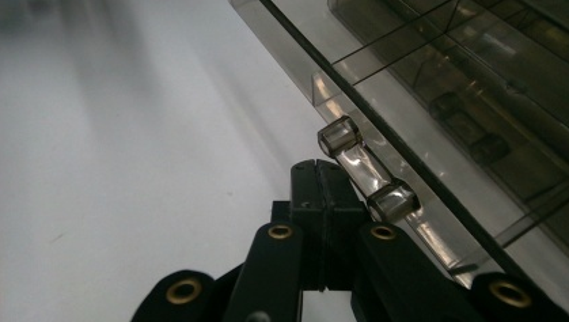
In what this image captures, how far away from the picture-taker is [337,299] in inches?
4.56

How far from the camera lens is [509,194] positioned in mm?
125

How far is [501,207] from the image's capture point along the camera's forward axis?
0.124 m

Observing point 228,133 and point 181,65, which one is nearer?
point 228,133

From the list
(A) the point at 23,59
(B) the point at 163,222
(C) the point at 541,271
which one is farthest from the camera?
(A) the point at 23,59

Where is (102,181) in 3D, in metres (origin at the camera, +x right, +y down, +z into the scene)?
(-0.098, 0.011, 0.158)

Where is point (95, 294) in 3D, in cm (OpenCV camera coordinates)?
(-8.6, 6.1, 13.2)

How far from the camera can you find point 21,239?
0.150 metres

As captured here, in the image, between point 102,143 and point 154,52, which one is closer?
point 102,143

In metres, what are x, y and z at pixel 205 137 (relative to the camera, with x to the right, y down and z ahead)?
(-0.043, -0.013, 0.161)

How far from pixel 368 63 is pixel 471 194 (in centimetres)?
8.7

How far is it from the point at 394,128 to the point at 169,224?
0.121m

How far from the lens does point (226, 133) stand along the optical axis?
16.0 centimetres

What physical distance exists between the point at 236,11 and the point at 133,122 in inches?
4.05

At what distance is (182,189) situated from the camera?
0.490 ft

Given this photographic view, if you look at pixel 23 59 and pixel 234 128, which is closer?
pixel 234 128

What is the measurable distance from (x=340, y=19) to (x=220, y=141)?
0.107 metres

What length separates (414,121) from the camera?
14.7 cm

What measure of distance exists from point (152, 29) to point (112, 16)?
0.135 feet

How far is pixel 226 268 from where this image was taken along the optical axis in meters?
0.129

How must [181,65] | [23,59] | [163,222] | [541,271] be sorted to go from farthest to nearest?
1. [23,59]
2. [181,65]
3. [163,222]
4. [541,271]

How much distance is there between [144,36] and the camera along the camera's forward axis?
0.205m

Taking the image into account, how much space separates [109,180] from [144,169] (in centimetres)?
2.0
